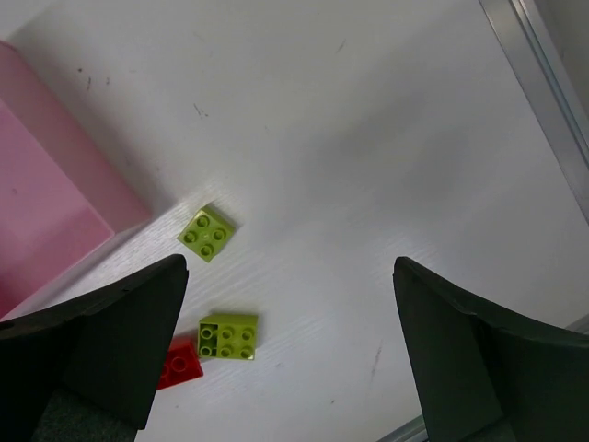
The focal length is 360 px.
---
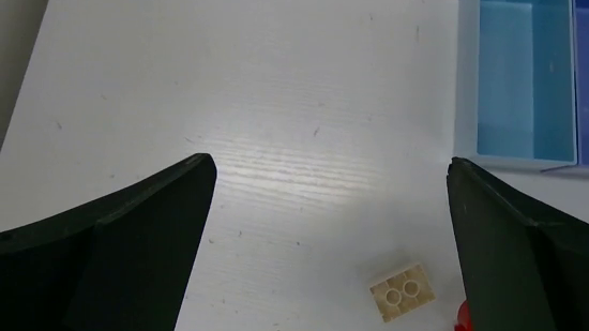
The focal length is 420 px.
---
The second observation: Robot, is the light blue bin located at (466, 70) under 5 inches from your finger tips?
no
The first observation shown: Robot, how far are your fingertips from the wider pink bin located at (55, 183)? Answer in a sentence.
The wider pink bin located at (55, 183) sits 9.3 inches from the gripper's fingertips.
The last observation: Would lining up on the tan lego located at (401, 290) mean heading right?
yes
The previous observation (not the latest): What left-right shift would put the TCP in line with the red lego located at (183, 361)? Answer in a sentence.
Centering the tool tip on the red lego located at (183, 361) calls for a sideways translation of 3.6 inches left.
